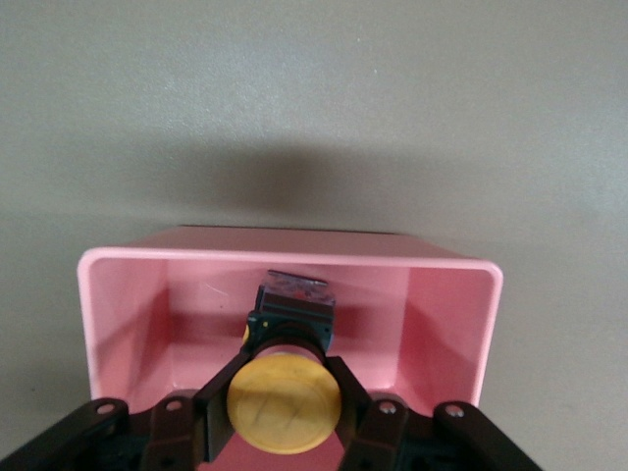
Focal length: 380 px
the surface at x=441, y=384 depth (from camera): 176 millimetres.
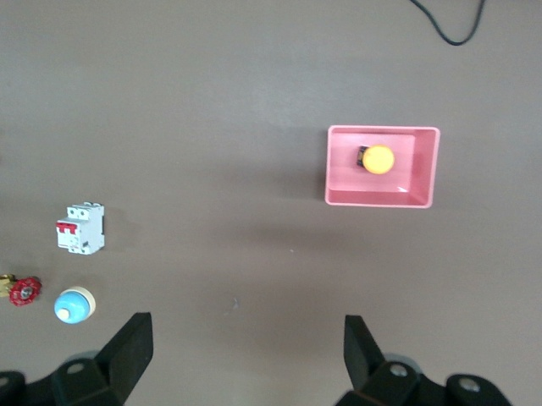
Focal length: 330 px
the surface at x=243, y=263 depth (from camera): 562 millimetres.
